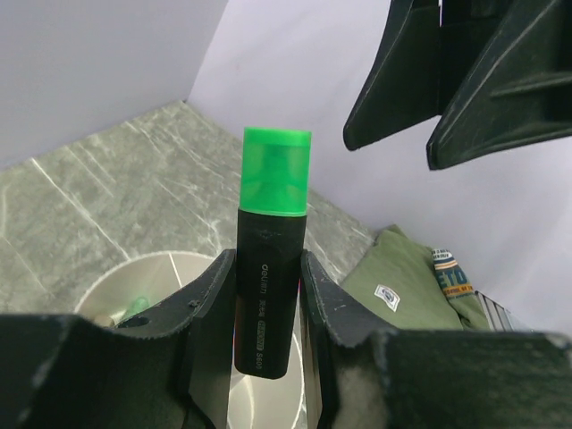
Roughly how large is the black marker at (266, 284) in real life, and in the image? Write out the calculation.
Physical span ≈ 9.4 cm
Endpoints: (260, 377), (278, 130)
Span in pixels = √((278 − 260)² + (377 − 130)²) = 248 px
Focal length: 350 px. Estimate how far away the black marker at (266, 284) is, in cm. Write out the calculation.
Distance = focal length × physical span ÷ span in pixels = 350 × 9.4 ÷ 248 = 13.3 cm
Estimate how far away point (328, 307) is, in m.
0.086
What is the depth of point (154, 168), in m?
0.465
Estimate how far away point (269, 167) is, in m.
0.123
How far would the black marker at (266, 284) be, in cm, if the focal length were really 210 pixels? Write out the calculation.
Distance = focal length × physical span ÷ span in pixels = 210 × 9.4 ÷ 248 = 8.0 cm
